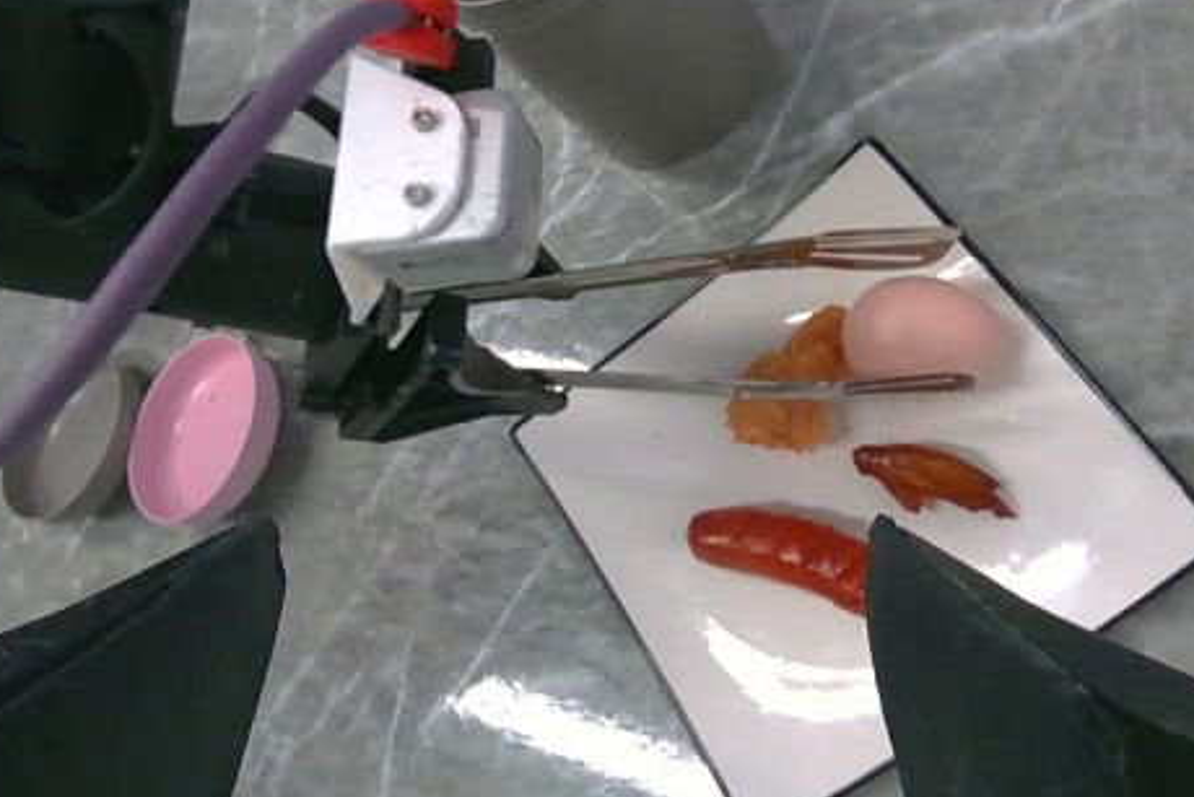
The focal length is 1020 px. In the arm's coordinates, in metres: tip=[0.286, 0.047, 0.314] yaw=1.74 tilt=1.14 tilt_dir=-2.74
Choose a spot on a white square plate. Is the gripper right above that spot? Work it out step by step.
White square plate: at (767, 668)
Going straight down, the gripper lands at: (928, 601)
Offset right in the image: about -0.063 m
Offset up in the image: about -0.027 m
Image right, in the arm's axes = (cos(yaw), sin(yaw)) = (cos(1.74), sin(1.74)) = (-0.168, 0.986)
Image up, in the arm's axes = (-sin(yaw), cos(yaw)) = (-0.986, -0.168)
Move = offset right * image right + offset up * image up = -0.063 * (-0.168, 0.986) + (-0.027) * (-0.986, -0.168) = (0.037, -0.058) m
New position = tip + move = (0.286, 0.047) + (0.037, -0.058) = (0.323, -0.011) m
Length of the move = sqrt(0.037^2 + (-0.058)^2) = 0.069 m
Lined up (within 0.02 m)? 0.069 >= 0.02, so no
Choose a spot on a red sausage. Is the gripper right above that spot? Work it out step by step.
Red sausage: at (795, 551)
Going straight down, the gripper lands at: (928, 601)
Offset right in the image: about -0.044 m
Offset up in the image: about 0.020 m
Image right, in the arm's axes = (cos(yaw), sin(yaw)) = (cos(1.74), sin(1.74)) = (-0.168, 0.986)
Image up, in the arm's axes = (-sin(yaw), cos(yaw)) = (-0.986, -0.168)
Move = offset right * image right + offset up * image up = -0.044 * (-0.168, 0.986) + 0.020 * (-0.986, -0.168) = (-0.012, -0.047) m
New position = tip + move = (0.286, 0.047) + (-0.012, -0.047) = (0.274, 0.000) m
Length of the move = sqrt((-0.012)^2 + (-0.047)^2) = 0.049 m
Lined up (within 0.02 m)? 0.049 >= 0.02, so no
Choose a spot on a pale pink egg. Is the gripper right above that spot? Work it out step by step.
Pale pink egg: at (914, 325)
Going straight down, the gripper lands at: (928, 601)
Offset right in the image: about 0.009 m
Offset up in the image: about 0.104 m
Image right, in the arm's axes = (cos(yaw), sin(yaw)) = (cos(1.74), sin(1.74)) = (-0.168, 0.986)
Image up, in the arm's axes = (-sin(yaw), cos(yaw)) = (-0.986, -0.168)
Move = offset right * image right + offset up * image up = 0.009 * (-0.168, 0.986) + 0.104 * (-0.986, -0.168) = (-0.104, -0.009) m
New position = tip + move = (0.286, 0.047) + (-0.104, -0.009) = (0.182, 0.038) m
Length of the move = sqrt((-0.104)^2 + (-0.009)^2) = 0.104 m
Lined up (within 0.02 m)? 0.104 >= 0.02, so no
